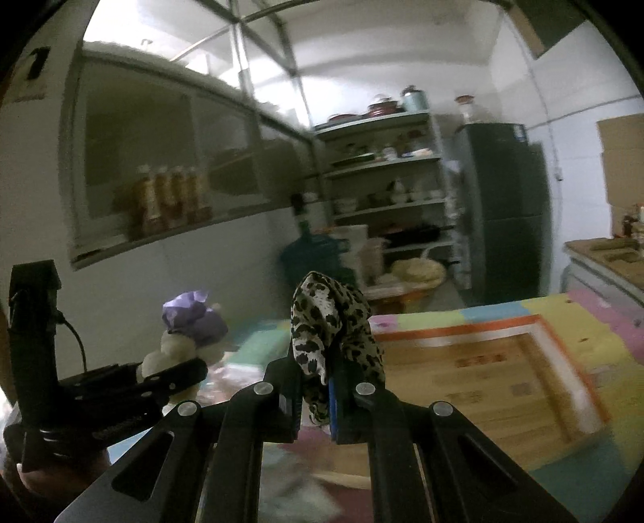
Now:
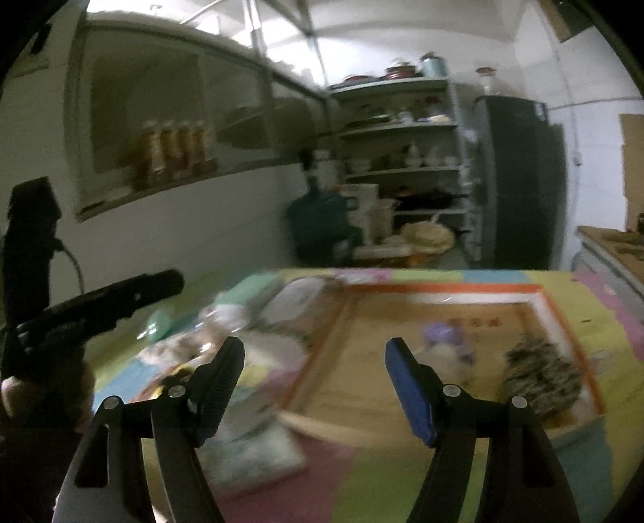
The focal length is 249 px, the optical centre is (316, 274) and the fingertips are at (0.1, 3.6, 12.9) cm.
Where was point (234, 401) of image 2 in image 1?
[266, 464]
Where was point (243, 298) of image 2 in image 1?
[255, 358]
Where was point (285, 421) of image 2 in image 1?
[317, 477]
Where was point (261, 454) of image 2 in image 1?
[299, 509]
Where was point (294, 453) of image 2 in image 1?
[331, 504]
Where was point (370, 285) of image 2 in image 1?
[375, 334]
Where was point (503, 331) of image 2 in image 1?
[508, 365]
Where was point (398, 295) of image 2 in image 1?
[405, 343]
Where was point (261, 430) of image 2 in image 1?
[296, 488]
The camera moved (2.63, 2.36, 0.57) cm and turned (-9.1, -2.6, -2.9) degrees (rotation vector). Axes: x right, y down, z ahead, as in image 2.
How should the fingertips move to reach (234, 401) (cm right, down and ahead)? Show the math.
Match in image 1: (266, 464)
Lens distortion: large, but it mostly cancels out here
Corrected for the turn = (266, 464) rotated by (9.1, 2.6, 2.9) degrees = (274, 404)
Shift in x = 274 - 234 = 40 px
Pixels from centre = 274 - 316 = -42 px
Depth = (focal length · move right - pixels from centre · move ahead) / shift = (249 · 2.63 - (-42) · 0.57) / 40 = (654.87 - (-23.94)) / 40 = 678.81 / 40 = 17.0 cm
Right of the camera ≈ -6.5 cm
Down from the camera ≈ 10.0 cm
Offset = (right, down, depth) - fingertips = (-6.5, 10.0, 17.0) - (0.1, 3.6, 12.9) = (-6.6, 6.4, 4.1) cm
Between the fingers? no
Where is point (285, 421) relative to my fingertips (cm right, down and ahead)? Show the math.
Match in image 1: (317, 477)
Lens distortion: large, but it mostly cancels out here
Corrected for the turn = (317, 477) rotated by (9.1, 2.6, 2.9) degrees = (319, 418)
Shift in x = 319 - 285 = 34 px
Pixels from centre = 319 - 316 = 3 px
Depth = (focal length · move right - pixels from centre · move ahead) / shift = (249 · 2.63 - 3 · 0.57) / 34 = (654.87 - 1.71) / 34 = 653.16 / 34 = 19.2 cm
Right of the camera ≈ -2.8 cm
Down from the camera ≈ 13.0 cm
Offset = (right, down, depth) - fingertips = (-2.8, 13.0, 19.2) - (0.1, 3.6, 12.9) = (-2.9, 9.4, 6.3) cm
Between the fingers? no
